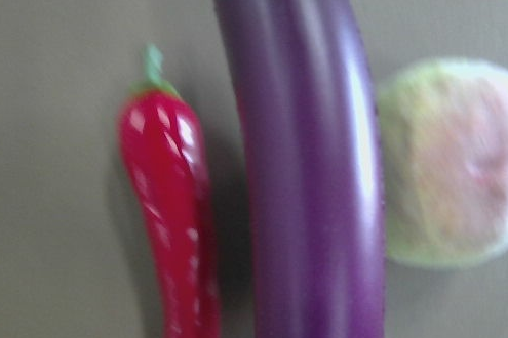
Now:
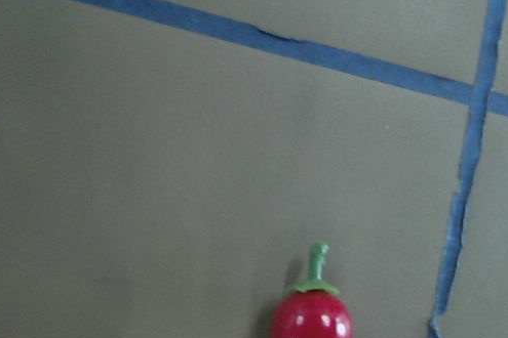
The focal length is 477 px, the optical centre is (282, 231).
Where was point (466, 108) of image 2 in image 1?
out of view
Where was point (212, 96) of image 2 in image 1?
out of view
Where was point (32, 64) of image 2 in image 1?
out of view
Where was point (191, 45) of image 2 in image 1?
out of view
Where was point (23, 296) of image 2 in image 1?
out of view
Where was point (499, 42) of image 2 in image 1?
out of view
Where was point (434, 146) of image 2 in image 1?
out of view
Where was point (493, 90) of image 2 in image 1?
out of view
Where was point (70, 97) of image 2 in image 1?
out of view
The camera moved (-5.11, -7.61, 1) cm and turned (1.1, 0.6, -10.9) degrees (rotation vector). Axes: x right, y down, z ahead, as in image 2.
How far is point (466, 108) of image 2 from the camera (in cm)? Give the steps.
Match in image 1: out of view, so can't triangulate
Depth by eye ≈ 22.5 cm
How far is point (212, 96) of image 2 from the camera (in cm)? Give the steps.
Match in image 1: out of view, so can't triangulate
Depth by eye ≈ 20.3 cm
